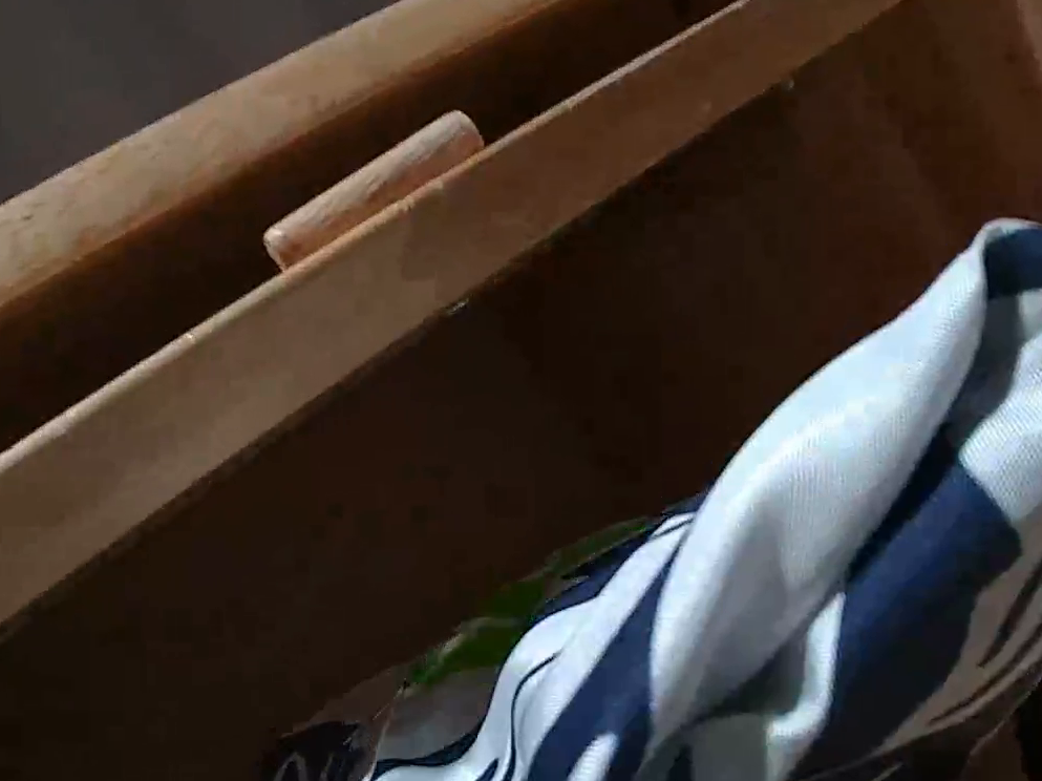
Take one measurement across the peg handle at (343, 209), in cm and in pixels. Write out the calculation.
True size ~ 4.1 cm
Endpoints: (270, 257), (474, 125)
Apparent size = sqrt((474 - 270)**2 + (257 - 125)**2) = 243 px
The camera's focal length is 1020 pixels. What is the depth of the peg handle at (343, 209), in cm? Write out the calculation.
Distance from the camera = focal length * true size / apparent size = 1020 * 4.1 / 243 = 17.2 cm
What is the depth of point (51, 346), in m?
0.159
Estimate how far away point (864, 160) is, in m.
0.311
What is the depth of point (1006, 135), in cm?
27.3
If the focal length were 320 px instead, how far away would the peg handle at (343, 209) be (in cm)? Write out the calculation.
Distance from the camera = focal length * true size / apparent size = 320 * 4.1 / 243 = 5.4 cm
